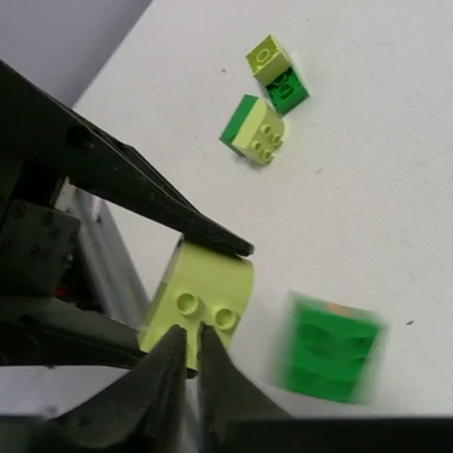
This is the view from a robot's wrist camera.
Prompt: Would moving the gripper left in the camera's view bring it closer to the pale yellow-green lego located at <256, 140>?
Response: No

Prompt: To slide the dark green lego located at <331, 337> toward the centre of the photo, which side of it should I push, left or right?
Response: Right

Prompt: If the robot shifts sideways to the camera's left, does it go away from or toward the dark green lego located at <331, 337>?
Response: Away from

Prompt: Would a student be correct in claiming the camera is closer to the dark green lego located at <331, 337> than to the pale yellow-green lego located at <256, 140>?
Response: Yes

